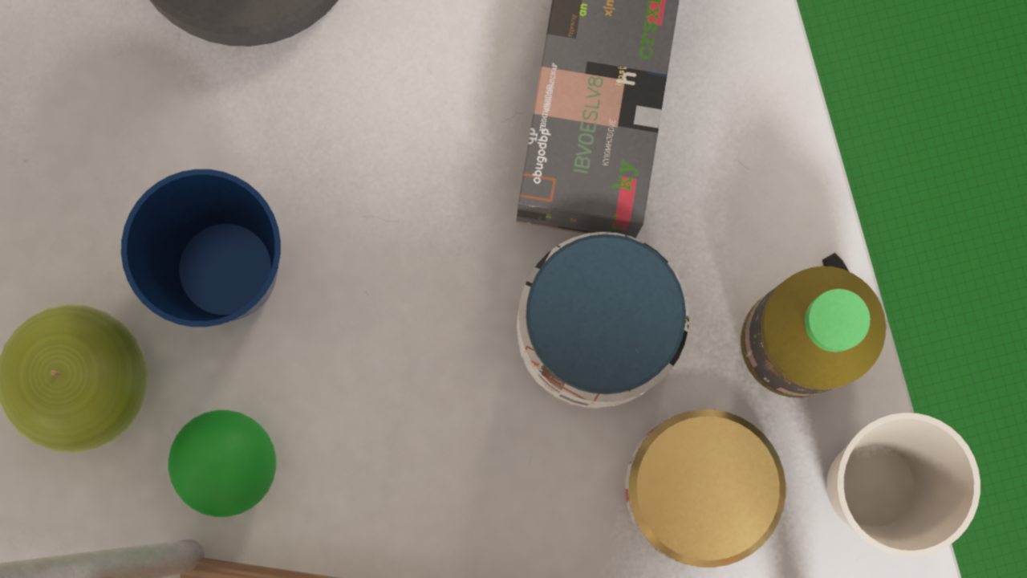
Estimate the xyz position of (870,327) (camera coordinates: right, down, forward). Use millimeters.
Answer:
(180, 19, 970)

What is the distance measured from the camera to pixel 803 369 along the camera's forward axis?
3.202 ft

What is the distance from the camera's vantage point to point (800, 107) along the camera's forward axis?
1.093 meters

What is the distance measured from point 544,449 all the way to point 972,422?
72.5 centimetres

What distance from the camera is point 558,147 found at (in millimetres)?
1018

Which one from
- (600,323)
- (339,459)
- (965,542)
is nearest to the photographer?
(600,323)

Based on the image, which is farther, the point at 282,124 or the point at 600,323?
the point at 282,124

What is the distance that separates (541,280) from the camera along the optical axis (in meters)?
0.982

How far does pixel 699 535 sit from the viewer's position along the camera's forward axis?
1.031 meters

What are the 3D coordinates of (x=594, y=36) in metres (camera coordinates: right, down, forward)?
(0.043, -0.134, 1.025)

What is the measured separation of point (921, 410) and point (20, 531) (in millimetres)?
886

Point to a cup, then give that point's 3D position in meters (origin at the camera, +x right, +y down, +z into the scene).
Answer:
(201, 248), at (-0.174, -0.023, 1.076)

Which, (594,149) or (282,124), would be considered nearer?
(594,149)

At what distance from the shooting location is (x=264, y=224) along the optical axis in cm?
102.3

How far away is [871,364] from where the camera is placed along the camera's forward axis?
983mm

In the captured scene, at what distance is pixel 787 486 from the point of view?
1070 millimetres

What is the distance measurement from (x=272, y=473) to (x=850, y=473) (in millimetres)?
318

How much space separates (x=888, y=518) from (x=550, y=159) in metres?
0.275

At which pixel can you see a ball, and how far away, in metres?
(221, 463), 1.010 metres
